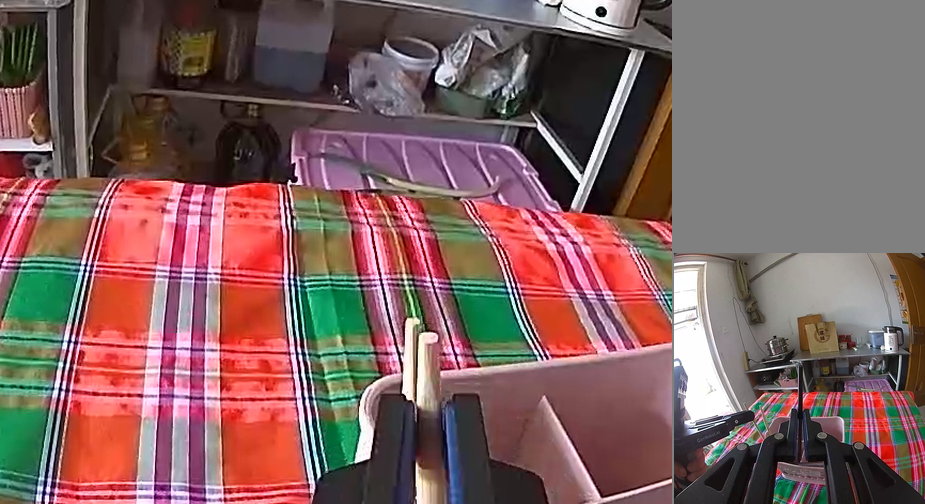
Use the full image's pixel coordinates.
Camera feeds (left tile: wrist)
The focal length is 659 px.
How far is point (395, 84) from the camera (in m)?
1.402
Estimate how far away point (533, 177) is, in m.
1.433
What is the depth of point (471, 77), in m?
1.472
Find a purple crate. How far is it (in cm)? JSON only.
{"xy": [421, 163], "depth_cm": 137.6}
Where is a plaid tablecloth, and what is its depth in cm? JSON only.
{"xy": [100, 415], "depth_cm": 30.3}
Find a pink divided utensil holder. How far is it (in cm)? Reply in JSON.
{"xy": [614, 437], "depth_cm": 25.2}
